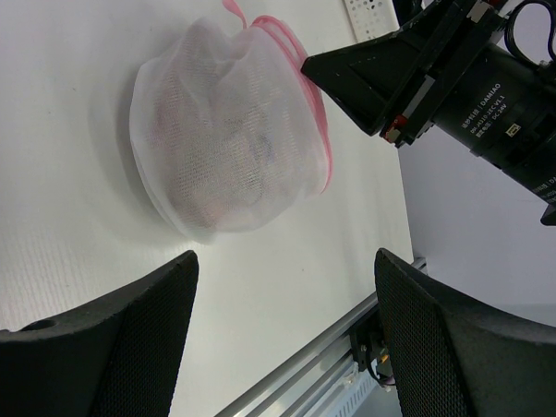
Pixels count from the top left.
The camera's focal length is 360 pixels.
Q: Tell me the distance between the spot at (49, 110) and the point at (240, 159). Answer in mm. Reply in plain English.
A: Somewhere around 134 mm.
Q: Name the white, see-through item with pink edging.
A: A mesh bag
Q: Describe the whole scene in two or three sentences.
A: A white mesh bag with pink trim lies on a pale, smooth tabletop. A black robotic arm or gripper reaches in from the upper right, and two dark ribbed gripper fingers show at the bottom of the view. Past the table's edge there is a metal rail and a grey area below.
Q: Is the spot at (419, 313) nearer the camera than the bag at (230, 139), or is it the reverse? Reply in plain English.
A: The spot at (419, 313) is in front.
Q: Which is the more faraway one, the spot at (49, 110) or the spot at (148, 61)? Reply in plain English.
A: The spot at (148, 61) lies farther out.
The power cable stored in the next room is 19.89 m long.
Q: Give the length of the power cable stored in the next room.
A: 19.89 m
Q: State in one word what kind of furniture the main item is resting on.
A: Table
